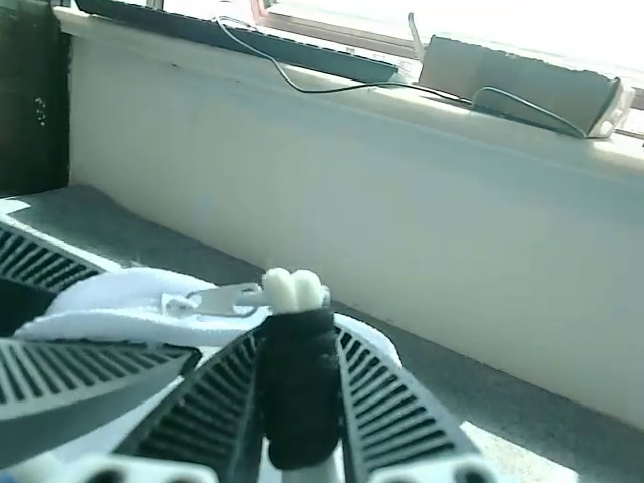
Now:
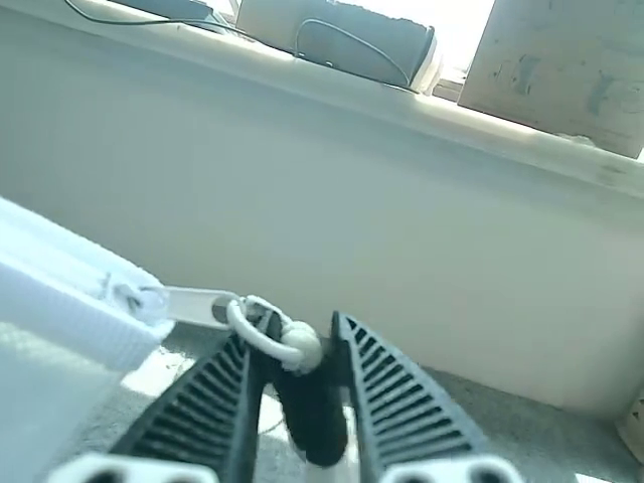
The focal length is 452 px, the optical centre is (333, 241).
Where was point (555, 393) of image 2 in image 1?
out of view
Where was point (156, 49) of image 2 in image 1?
[350, 109]
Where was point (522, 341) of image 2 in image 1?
out of view
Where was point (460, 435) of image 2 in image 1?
on the gripper
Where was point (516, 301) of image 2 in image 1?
out of view
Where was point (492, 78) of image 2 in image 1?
out of view
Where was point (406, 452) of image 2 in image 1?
on the gripper
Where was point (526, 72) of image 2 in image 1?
out of view
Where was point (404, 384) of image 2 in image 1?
on the gripper
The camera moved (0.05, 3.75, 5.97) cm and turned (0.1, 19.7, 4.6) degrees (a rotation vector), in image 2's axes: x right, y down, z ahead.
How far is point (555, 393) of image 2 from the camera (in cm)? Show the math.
In image 1: out of view, so can't triangulate
Depth by eye: about 55.7 cm
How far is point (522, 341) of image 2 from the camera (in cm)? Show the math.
In image 1: out of view, so can't triangulate
Depth by eye: about 53.5 cm
